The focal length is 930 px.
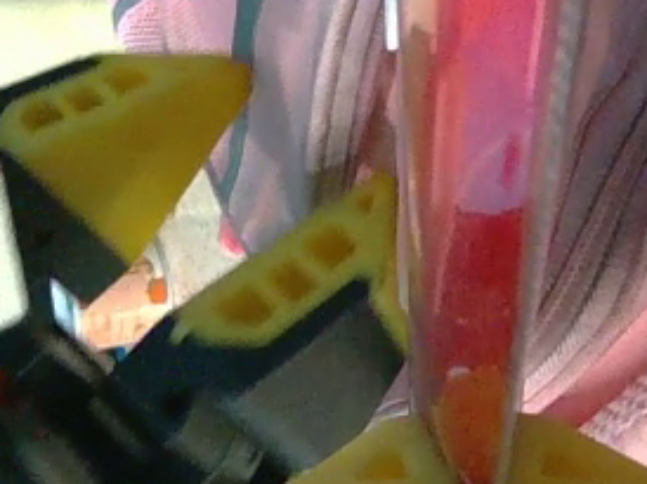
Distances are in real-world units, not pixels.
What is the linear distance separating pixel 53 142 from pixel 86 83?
0.022m

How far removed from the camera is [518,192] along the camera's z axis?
0.065 m

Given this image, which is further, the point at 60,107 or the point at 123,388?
the point at 60,107

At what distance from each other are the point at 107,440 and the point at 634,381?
105 millimetres

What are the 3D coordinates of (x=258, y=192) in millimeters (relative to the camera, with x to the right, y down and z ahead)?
(-17, -14, 257)

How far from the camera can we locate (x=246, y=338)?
184mm

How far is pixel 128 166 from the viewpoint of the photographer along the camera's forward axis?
0.803ft

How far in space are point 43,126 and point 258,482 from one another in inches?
4.02

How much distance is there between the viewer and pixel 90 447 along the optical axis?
200 mm

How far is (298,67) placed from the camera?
22.2 cm

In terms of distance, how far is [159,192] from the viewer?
0.839 feet

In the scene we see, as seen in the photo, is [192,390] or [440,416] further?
[192,390]

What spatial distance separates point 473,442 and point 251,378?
0.341 ft

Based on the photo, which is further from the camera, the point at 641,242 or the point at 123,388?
the point at 123,388

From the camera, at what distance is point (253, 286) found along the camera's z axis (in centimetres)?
19.2

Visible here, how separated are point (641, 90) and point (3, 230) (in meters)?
0.109

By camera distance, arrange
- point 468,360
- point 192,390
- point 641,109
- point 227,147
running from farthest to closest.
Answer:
point 227,147 > point 192,390 > point 641,109 > point 468,360

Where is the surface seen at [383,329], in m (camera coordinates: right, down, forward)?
(0.013, 0.018, 0.198)

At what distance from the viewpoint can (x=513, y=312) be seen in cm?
7.1

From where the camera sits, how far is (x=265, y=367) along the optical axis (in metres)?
0.180

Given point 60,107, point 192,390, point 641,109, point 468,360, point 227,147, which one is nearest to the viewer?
point 468,360

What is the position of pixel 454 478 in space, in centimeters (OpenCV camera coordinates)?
(1.1, 2.0, 7.9)

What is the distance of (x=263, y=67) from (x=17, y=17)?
391 millimetres
